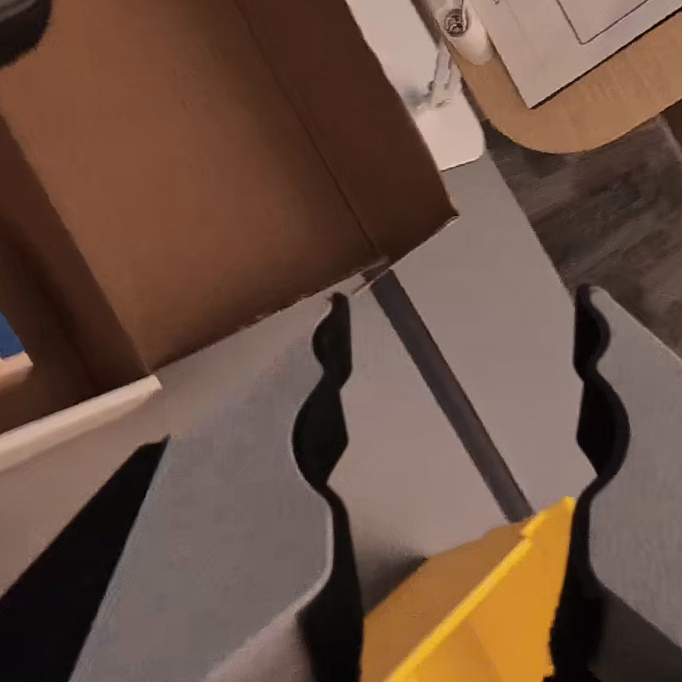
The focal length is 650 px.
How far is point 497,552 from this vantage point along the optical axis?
0.854 ft

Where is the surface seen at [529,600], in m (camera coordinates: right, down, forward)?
(0.095, 0.127, 0.304)

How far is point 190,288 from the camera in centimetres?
26.6

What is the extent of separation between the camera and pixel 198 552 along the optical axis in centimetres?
8.0

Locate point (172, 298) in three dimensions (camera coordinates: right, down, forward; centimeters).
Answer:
(-5.8, -1.5, 26.5)

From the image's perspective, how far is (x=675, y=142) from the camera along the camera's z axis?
2.400 metres

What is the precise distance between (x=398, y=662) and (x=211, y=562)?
16.4 cm

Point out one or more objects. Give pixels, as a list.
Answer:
- yellow bin (449, 655)

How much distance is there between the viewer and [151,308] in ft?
0.861

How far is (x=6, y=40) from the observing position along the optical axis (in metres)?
0.123

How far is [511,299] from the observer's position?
1.507 ft

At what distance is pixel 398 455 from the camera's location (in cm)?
36.4
